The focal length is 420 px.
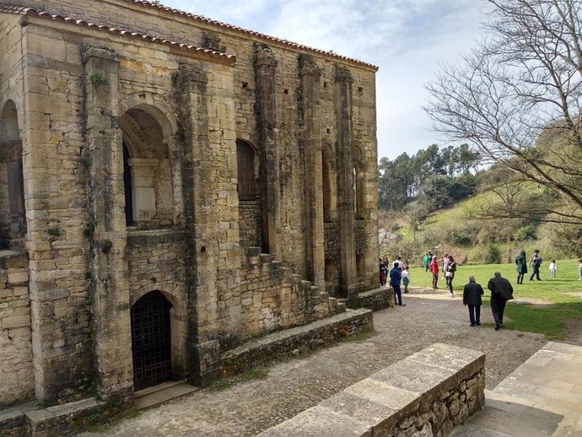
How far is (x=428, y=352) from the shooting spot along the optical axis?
639 cm

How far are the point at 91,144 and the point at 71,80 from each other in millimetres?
1210

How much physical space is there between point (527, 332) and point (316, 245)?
6694mm

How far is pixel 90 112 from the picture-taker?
748 centimetres

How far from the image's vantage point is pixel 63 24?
7.36 metres

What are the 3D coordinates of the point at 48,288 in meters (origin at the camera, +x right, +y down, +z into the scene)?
(-4.15, 1.19, 7.14)

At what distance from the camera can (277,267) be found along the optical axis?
35.7ft

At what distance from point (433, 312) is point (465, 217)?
3.95m

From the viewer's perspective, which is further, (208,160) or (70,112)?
(208,160)

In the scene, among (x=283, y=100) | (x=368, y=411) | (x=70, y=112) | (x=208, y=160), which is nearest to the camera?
(x=368, y=411)

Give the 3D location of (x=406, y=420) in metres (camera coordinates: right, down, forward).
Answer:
(1.28, 2.24, 4.63)

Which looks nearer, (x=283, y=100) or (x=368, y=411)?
(x=368, y=411)

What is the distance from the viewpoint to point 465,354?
6.26 meters

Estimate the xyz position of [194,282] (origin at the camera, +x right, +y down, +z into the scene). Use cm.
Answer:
(-204, 134, 882)

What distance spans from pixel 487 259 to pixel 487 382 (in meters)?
26.9

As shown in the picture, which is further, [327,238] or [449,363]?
[327,238]

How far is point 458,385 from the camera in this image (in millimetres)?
5645

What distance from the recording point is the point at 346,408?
14.9 feet

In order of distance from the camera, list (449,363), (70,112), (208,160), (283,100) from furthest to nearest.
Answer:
(283,100)
(208,160)
(70,112)
(449,363)

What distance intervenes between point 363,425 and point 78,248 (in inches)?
231

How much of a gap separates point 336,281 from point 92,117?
10.3m

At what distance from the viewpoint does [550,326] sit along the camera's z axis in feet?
41.0

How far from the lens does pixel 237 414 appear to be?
7.50 metres
